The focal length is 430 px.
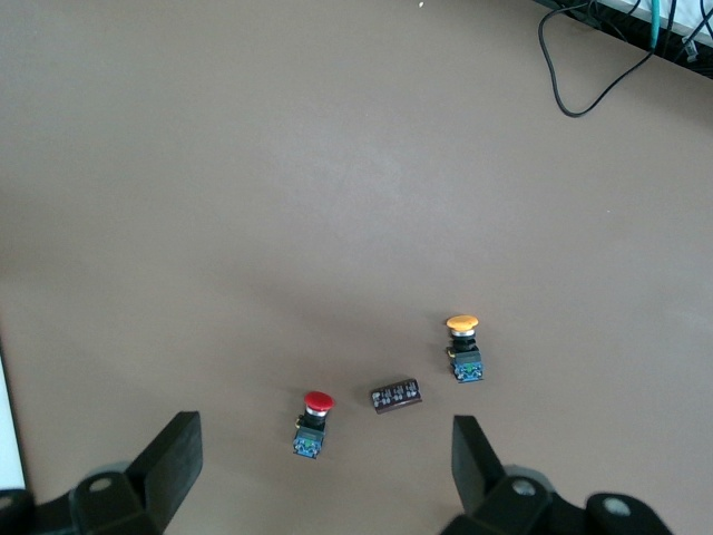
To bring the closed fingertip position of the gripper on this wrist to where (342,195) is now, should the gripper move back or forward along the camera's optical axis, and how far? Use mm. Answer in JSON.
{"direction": "forward", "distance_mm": 391}

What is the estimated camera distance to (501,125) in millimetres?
543

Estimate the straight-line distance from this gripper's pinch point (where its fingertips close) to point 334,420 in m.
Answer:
0.441

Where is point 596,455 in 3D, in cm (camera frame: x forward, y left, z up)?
(57.6, -32.0, -25.1)

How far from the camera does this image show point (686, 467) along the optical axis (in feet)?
1.886

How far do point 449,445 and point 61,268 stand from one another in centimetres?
57.2

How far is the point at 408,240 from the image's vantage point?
558mm

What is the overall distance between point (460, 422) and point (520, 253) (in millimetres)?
457

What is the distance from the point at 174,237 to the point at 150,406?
0.233 meters

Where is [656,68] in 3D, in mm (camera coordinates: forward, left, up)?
(534, -372, 251)

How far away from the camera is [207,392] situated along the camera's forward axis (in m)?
0.581

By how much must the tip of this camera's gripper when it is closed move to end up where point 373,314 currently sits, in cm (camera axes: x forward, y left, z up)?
(40.3, -3.0, 0.0)

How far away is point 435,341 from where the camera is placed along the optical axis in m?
0.568

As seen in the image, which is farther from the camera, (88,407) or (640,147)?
(88,407)

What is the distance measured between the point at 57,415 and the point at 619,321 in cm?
77.0

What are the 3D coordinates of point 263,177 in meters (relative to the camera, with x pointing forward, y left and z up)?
(0.555, 0.123, 0.118)

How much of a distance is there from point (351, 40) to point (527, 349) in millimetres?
457

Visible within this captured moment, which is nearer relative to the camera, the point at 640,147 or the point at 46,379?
the point at 640,147

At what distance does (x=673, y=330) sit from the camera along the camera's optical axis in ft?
1.838

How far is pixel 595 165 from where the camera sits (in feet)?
1.787

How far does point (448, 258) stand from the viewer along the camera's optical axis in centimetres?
55.8

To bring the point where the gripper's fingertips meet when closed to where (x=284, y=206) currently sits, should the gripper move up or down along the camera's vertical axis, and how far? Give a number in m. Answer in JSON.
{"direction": "up", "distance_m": 0.140}

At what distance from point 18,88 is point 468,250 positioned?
0.618 metres

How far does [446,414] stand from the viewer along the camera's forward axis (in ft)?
1.890
